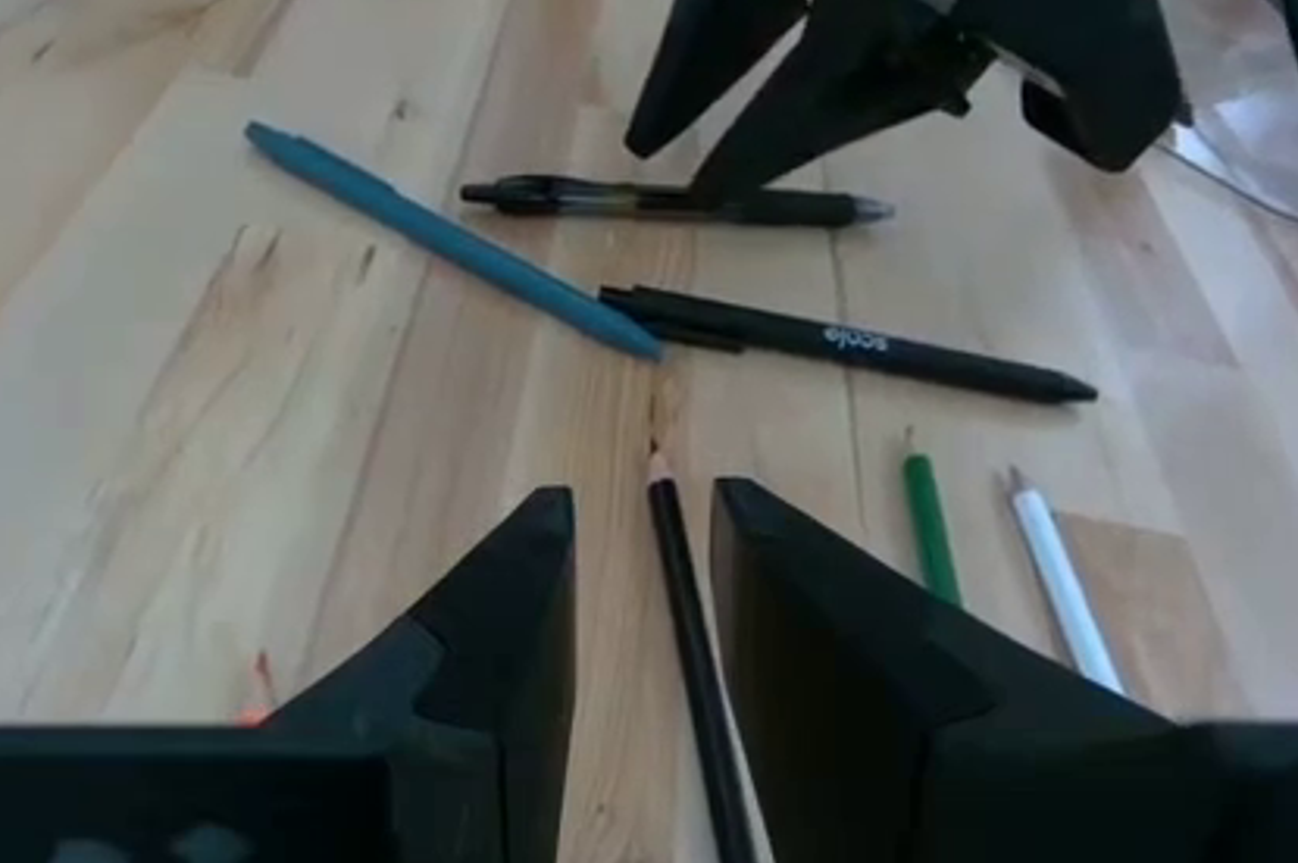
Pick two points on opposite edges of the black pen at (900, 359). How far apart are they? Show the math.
Physical size ≈ 14.2 cm
Edges: (609, 305), (1091, 396)
Size in pixels = sqrt((1091 - 609)^2 + (396 - 305)^2) = 491 px
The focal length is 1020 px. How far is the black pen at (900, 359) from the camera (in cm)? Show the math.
Distance from the camera = focal length * physical size / size in pixels = 1020 * 14.2 / 491 = 29.5 cm
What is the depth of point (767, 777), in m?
0.09
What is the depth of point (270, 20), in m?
0.37
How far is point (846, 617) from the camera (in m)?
0.07
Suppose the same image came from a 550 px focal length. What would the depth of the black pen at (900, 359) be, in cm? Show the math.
Distance from the camera = focal length * physical size / size in pixels = 550 * 14.2 / 491 = 15.9 cm
